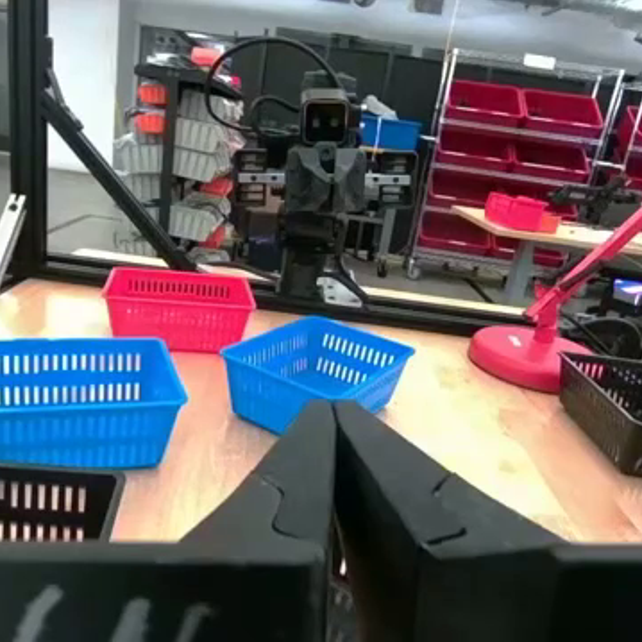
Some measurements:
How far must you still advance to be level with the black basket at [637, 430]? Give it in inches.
11.5in
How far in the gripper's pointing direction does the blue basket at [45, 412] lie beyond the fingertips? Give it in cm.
21.0cm
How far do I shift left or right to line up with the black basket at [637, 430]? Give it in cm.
right: 26.9cm
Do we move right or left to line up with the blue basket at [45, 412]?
left
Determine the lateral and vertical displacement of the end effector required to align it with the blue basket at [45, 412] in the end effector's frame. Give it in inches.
left: 5.8in, down: 4.5in
